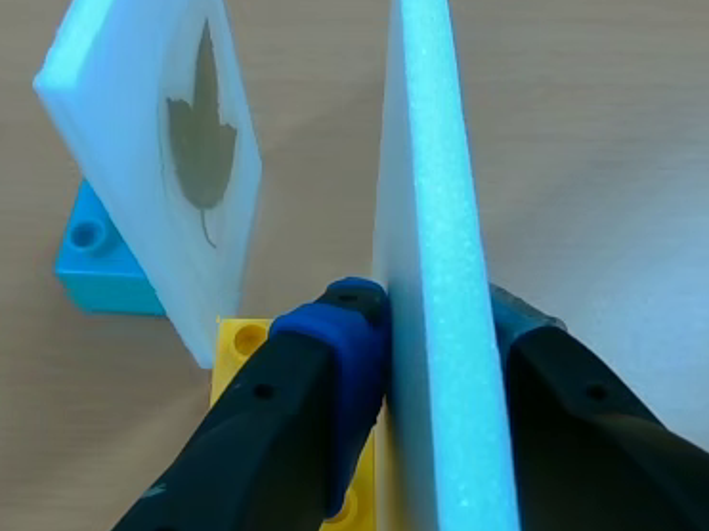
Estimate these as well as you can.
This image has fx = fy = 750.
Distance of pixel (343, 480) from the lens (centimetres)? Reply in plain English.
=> The z-distance from the camera to pixel (343, 480) is 13.0 centimetres.
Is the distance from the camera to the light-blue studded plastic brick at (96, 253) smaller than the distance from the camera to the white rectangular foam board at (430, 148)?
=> nope
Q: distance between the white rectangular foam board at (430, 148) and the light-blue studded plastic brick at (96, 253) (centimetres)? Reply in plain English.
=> Taking depth into account, the white rectangular foam board at (430, 148) and the light-blue studded plastic brick at (96, 253) are 8.8 centimetres apart.
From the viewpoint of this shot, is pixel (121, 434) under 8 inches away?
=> yep
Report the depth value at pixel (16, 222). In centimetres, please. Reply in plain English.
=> Pixel (16, 222) appears at a camera distance of 19.1 centimetres.
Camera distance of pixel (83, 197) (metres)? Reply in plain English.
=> From the viewpoint of this photo, pixel (83, 197) is 0.170 metres away.
